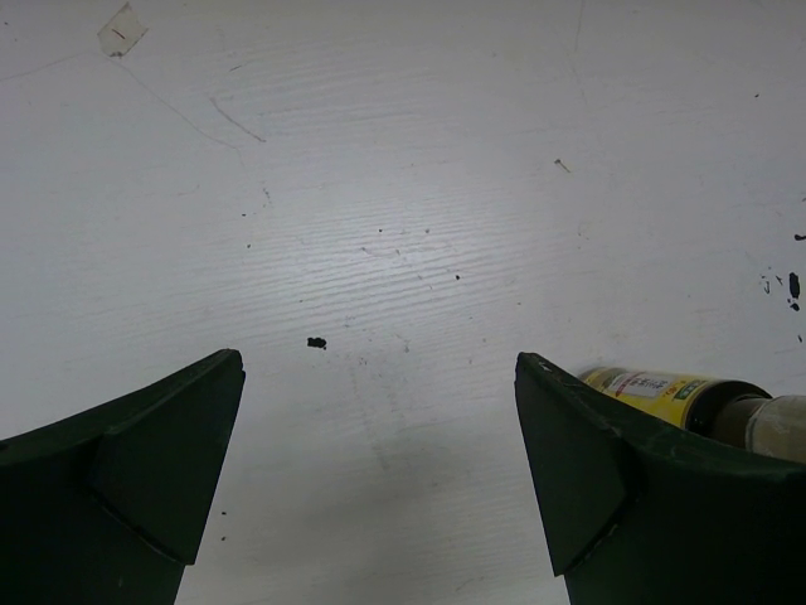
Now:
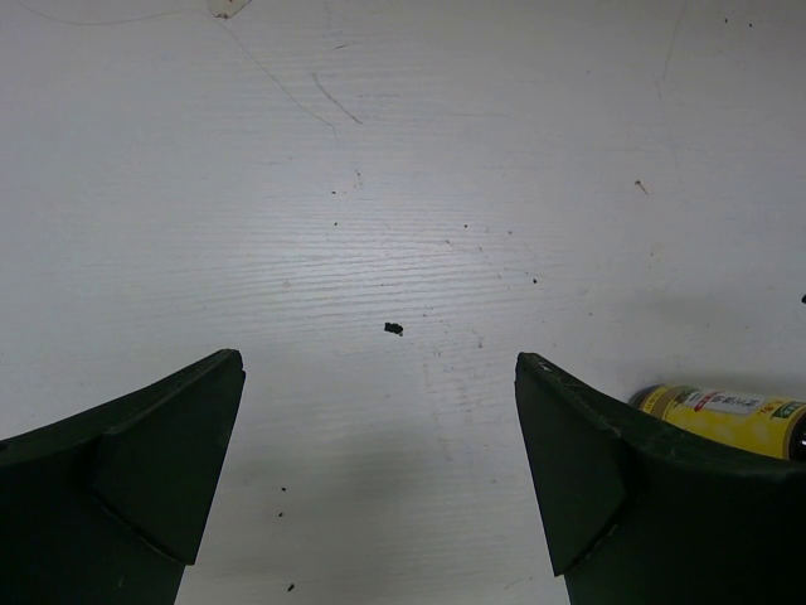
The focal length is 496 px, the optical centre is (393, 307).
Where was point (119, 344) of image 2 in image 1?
[51, 390]
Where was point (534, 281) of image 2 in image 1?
[457, 277]
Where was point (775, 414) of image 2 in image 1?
[676, 395]
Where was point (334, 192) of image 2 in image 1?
[244, 214]
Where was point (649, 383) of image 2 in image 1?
[587, 368]
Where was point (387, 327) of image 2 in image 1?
[310, 342]
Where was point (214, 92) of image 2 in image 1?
[117, 132]
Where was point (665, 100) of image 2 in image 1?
[579, 71]
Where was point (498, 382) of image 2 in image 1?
[429, 384]
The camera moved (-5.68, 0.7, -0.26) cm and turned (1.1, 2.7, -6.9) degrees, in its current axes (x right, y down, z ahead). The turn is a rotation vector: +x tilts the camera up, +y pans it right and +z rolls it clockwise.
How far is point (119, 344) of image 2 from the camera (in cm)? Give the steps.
In image 1: (51, 390)
Lens distortion: small
Without the rotation = (51, 390) rotated by (-1.1, -2.7, 6.9) degrees = (6, 358)
Disparity in x = 6 − 119 = -113 px
Pixels from centre = 6 − 393 = -387 px
Depth = (focal length × move right − pixels from centre × move ahead) ÷ disparity = (496 × (-5.68) − (-387) × (-0.26)) ÷ (-113) = (-2817.28 − 100.62) ÷ (-113) = -2917.9 ÷ (-113) = 25.8 cm
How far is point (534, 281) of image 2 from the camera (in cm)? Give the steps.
In image 1: (457, 277)
Lens distortion: small
Without the rotation = (457, 277) rotated by (-1.1, -2.7, 6.9) degrees = (436, 293)
Disparity in x = 436 − 534 = -98 px
Pixels from centre = 436 − 393 = 43 px
Depth = (focal length × move right − pixels from centre × move ahead) ÷ disparity = (496 × (-5.68) − 43 × (-0.26)) ÷ (-98) = (-2817.28 − (-11.18)) ÷ (-98) = -2806.1 ÷ (-98) = 28.6 cm
